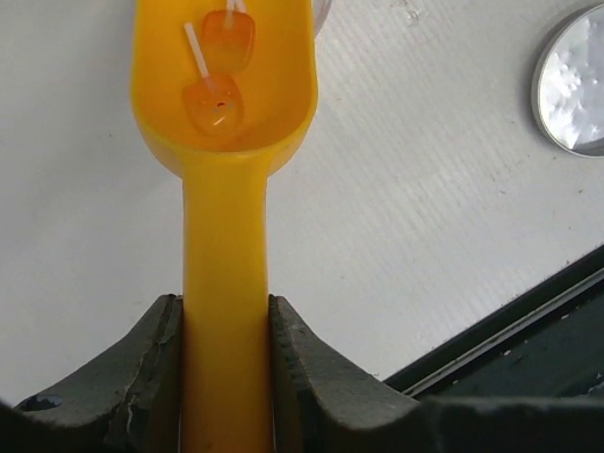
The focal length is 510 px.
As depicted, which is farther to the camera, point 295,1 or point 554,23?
point 554,23

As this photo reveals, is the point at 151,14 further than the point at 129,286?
No

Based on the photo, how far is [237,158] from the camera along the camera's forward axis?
0.138 metres

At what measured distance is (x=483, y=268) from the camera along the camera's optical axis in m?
0.341

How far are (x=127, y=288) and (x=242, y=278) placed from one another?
0.204 m

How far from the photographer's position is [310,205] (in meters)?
0.311

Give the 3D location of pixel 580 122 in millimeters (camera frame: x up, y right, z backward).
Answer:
(61, 163, -323)

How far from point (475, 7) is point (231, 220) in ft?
0.762

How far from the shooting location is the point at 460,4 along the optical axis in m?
0.294

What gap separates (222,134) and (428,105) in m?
0.190

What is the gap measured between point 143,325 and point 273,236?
204 mm

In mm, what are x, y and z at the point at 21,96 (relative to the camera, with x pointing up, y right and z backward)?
(73, -157, -266)

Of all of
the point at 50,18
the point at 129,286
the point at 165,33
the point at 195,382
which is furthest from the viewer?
the point at 129,286

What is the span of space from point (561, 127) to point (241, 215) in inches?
10.19

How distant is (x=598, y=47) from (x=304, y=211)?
0.190 meters

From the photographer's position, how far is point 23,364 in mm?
307

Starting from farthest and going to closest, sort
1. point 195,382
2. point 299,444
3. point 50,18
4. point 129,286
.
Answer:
point 129,286 > point 50,18 > point 195,382 > point 299,444

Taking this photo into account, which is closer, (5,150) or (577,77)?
(5,150)

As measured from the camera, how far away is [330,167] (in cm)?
30.6

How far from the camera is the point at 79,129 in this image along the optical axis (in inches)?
10.86

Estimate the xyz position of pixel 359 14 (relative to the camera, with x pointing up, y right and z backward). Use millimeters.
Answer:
(116, 30, -286)

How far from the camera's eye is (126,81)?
0.274 meters

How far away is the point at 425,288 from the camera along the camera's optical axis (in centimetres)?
33.8
